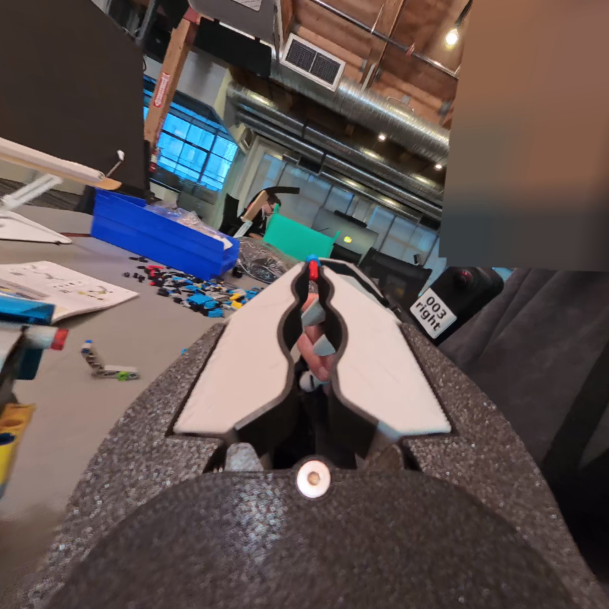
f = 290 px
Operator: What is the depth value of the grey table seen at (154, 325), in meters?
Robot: 0.380m
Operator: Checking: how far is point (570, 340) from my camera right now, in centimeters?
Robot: 22.3cm
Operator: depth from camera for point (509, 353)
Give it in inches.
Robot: 10.7in
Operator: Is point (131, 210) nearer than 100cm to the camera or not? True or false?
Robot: true
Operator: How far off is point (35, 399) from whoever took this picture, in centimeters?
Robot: 21.3cm
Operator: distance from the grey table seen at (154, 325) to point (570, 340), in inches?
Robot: 17.2in
